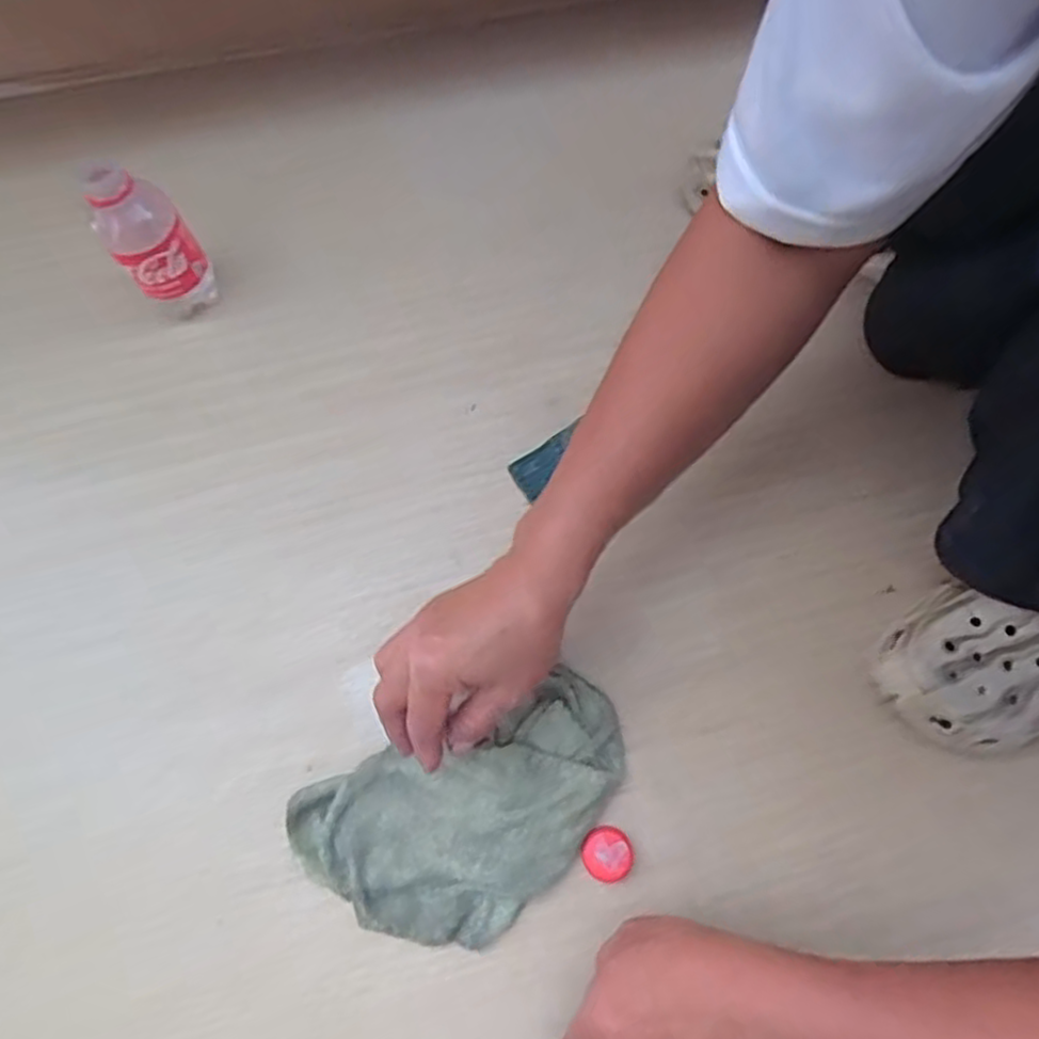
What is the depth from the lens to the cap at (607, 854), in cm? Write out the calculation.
Edge pixels: (608, 825), (608, 884)
Actual size across the line of sight ≈ 3.5 cm
Size in pixels = 884 - 825 = 59 px
Focal length ≈ 730 px
Depth = focal length * actual size / size in pixels = 730 * 3.5 / 59 = 43.3 cm
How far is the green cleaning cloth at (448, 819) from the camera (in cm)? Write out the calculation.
Edge pixels: (308, 874), (618, 719)
Actual size across the line of sight ≈ 20.1 cm
Size in pixels = sqrt((618 - 308)^2 + (874 - 719)^2) = 347 px
Depth = focal length * actual size / size in pixels = 730 * 20.1 / 347 = 42.3 cm
